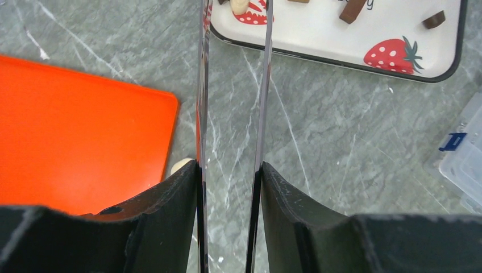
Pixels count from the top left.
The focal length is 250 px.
claw tip to the orange tray at pixel column 87, row 124 distance:
0.261m.
fingertip approach offset of the white strawberry-print tray at pixel column 385, row 45:
0.240m.
the white strawberry-print tray at pixel column 385, row 45 left-right relation to gripper:
Right.
fingertip approach offset of the brown bar at pixel column 352, row 13:
0.258m.
